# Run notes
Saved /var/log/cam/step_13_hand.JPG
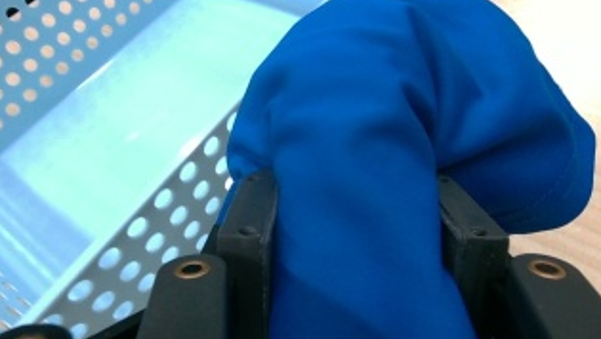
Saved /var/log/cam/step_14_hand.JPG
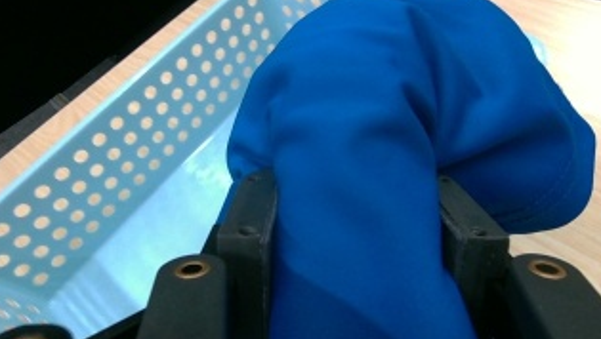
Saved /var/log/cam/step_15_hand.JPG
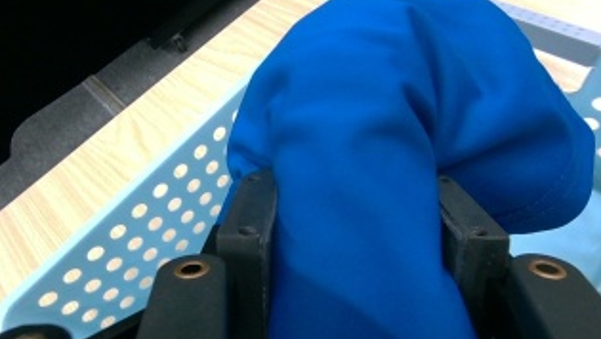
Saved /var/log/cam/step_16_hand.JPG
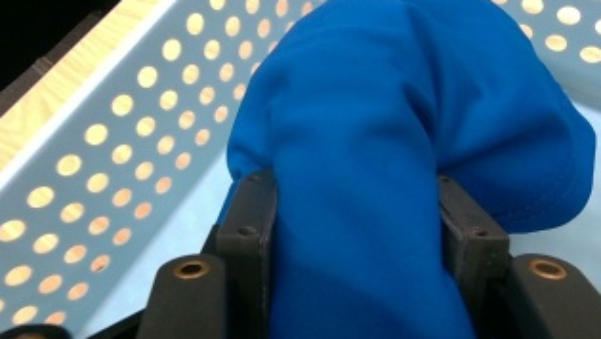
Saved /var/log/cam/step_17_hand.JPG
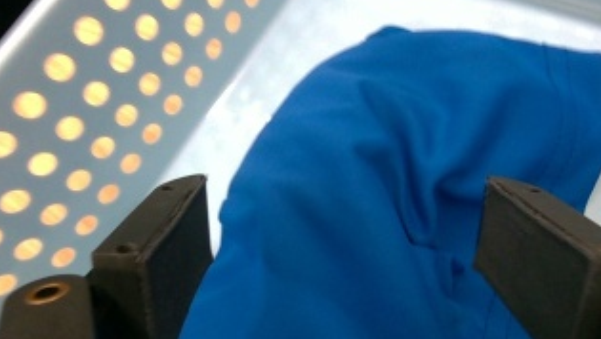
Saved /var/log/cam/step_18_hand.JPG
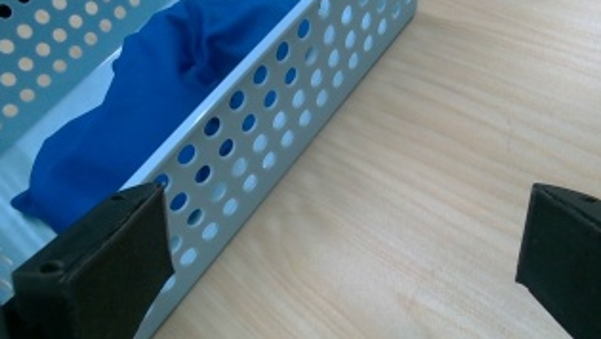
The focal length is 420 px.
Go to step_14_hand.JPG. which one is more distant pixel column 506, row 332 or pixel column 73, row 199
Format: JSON {"estimate": "pixel column 73, row 199"}
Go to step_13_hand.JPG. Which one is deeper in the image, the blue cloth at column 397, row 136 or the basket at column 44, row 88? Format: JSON {"estimate": "basket"}
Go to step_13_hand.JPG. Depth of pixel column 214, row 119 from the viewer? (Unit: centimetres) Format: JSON {"estimate_cm": 16.9}
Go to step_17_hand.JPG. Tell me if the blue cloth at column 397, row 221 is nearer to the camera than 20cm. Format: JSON {"estimate": true}
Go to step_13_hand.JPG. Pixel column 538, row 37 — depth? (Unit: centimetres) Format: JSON {"estimate_cm": 27.4}
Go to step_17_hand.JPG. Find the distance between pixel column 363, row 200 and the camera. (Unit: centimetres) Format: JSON {"estimate_cm": 11.1}
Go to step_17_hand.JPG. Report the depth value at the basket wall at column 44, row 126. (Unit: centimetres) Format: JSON {"estimate_cm": 13.6}
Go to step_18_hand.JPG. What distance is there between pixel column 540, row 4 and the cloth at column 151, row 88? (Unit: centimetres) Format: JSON {"estimate_cm": 23.4}
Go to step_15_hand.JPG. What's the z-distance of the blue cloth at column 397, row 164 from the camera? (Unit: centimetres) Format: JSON {"estimate_cm": 7.4}
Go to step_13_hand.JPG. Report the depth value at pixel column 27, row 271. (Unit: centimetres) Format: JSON {"estimate_cm": 24.3}
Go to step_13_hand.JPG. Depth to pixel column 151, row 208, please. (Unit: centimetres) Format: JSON {"estimate_cm": 16.4}
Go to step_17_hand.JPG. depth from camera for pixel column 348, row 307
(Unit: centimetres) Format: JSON {"estimate_cm": 10.5}
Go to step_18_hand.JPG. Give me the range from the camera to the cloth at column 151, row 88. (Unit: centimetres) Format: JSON {"estimate_cm": 22.6}
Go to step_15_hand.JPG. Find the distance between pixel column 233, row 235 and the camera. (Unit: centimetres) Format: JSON {"estimate_cm": 6.9}
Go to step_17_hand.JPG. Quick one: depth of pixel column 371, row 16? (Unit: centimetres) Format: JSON {"estimate_cm": 18.9}
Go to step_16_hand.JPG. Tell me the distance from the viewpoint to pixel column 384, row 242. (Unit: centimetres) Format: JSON {"estimate_cm": 6.9}
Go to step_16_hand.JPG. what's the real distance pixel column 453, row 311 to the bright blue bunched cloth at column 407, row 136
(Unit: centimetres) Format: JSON {"estimate_cm": 3.2}
